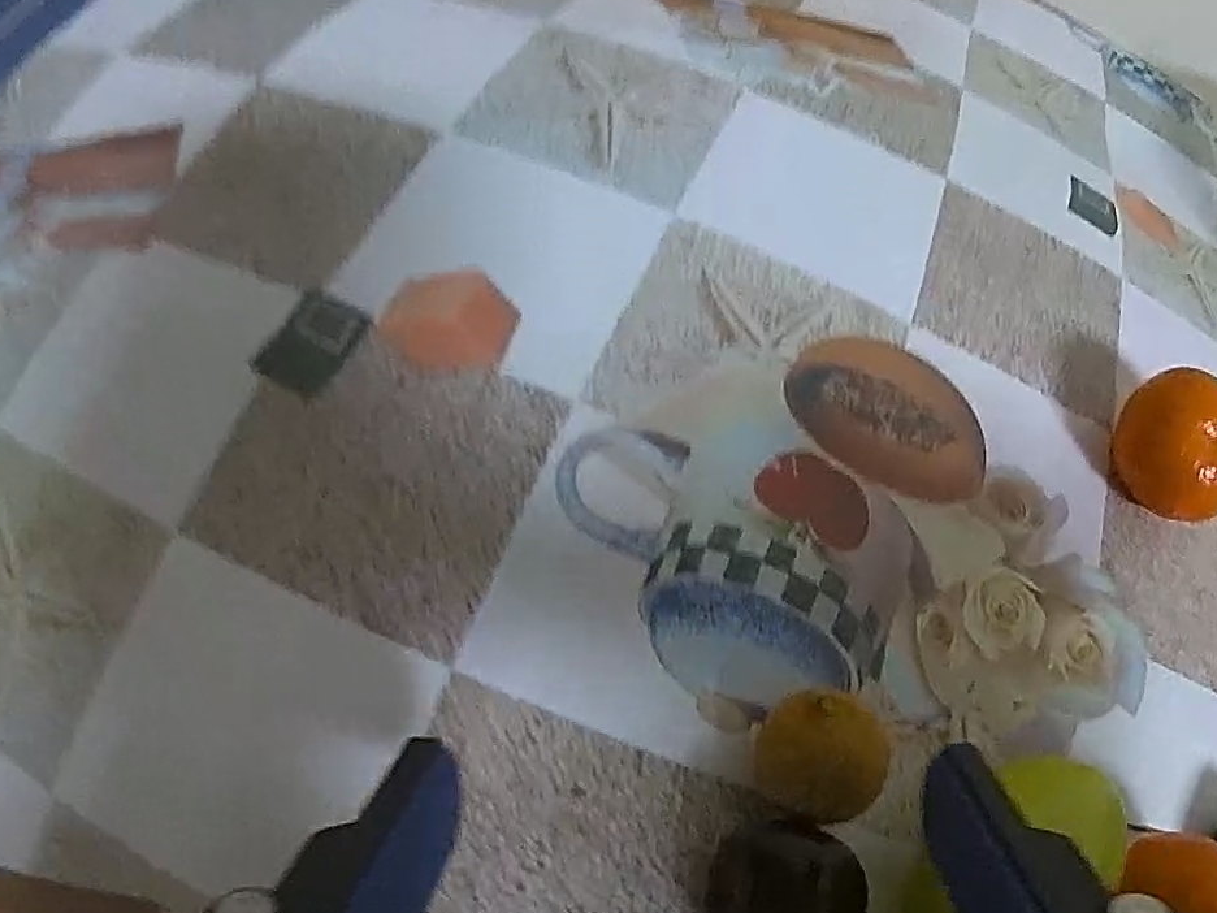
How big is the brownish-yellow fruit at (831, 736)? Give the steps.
Actual size: about 2.3 cm
Edges: (795, 809), (851, 696)
Apparent size = sqrt((851 - 795)^2 + (809 - 696)^2) = 126 px
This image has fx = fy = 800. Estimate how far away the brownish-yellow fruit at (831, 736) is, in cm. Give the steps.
Depth = focal length * actual size / apparent size = 800 * 2.3 / 126 = 14.6 cm
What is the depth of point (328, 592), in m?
0.146
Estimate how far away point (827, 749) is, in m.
0.135
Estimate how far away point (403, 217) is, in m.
0.178
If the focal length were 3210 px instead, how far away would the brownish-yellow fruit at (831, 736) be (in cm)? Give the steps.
Depth = focal length * actual size / apparent size = 3210 * 2.3 / 126 = 58.6 cm
